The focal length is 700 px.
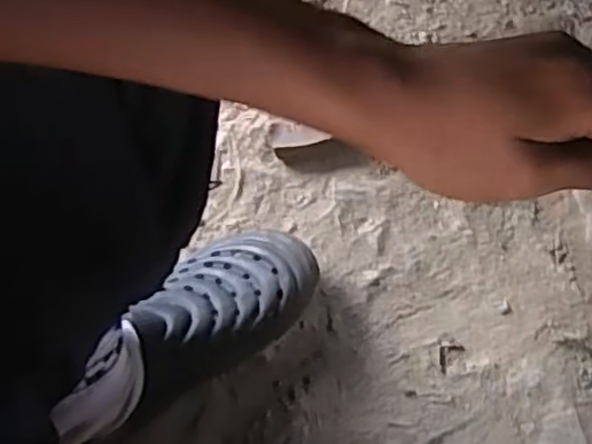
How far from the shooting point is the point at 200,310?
63.5cm

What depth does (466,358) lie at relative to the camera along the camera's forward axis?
62.7 cm

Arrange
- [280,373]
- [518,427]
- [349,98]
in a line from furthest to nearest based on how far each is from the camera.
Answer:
[280,373] > [518,427] > [349,98]

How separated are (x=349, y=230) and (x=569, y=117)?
0.44 m

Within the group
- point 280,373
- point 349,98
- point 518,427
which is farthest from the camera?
point 280,373

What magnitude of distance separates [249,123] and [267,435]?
0.976 ft

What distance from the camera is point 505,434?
59.7 cm

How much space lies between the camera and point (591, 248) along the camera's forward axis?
610 millimetres

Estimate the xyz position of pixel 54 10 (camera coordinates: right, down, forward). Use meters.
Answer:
(-0.084, -0.078, 0.285)

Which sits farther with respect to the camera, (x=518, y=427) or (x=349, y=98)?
(x=518, y=427)

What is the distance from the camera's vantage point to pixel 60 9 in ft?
0.93

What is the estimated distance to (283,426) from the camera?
660 millimetres

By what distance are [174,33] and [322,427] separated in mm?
452

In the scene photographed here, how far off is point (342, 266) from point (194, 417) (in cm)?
17.8

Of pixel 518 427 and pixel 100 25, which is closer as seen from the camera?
pixel 100 25

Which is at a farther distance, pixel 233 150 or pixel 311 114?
pixel 233 150

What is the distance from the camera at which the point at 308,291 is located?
65.0cm

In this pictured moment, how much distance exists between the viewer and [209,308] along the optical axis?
63.8 cm

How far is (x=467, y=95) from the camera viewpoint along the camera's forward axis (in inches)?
10.28

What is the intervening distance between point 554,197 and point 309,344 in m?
0.27

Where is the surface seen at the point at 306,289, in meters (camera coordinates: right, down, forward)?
(0.014, 0.059, 0.650)

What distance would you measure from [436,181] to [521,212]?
40.9 centimetres

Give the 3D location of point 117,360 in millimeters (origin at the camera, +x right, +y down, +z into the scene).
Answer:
(-122, 100, 591)
